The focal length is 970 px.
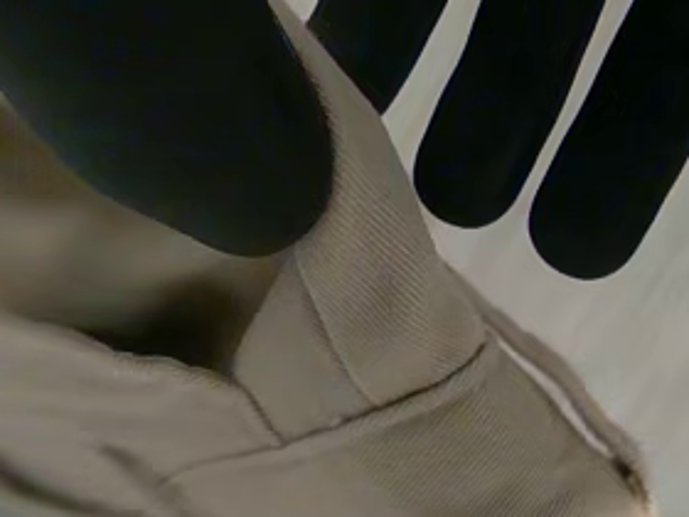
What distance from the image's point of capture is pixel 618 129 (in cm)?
12.9

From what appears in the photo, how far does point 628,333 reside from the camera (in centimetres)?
66.2

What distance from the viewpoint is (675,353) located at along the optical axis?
643mm

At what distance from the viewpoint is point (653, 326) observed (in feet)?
2.136
